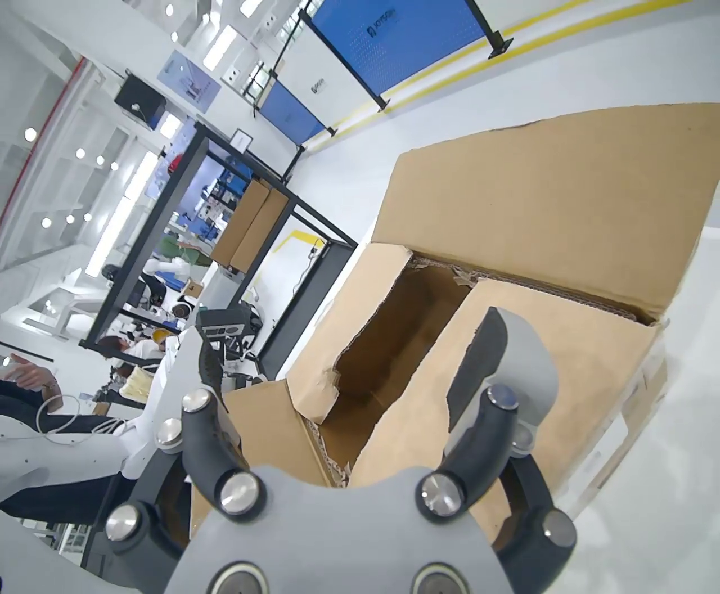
Tell me how far it is between the surface at (472, 75) and the surface at (365, 540). Report lengths in cm. 255.5 centimetres
How far away does the surface at (139, 49) sit from the point where this was shot in cm? 270.2 centimetres
How far away does the surface at (73, 522) sit from the point where this was shot in cm? 57.0 centimetres
Measured from the camera, is the surface at (365, 540) farther than the surface at (161, 481)? nope
Tell me how far into the scene the surface at (56, 452) sits, measured from the camera. Report lengths in cm. 43.3 centimetres
Is the surface at (472, 75) farther from the camera than the surface at (242, 287), or is it the other way around? the surface at (472, 75)
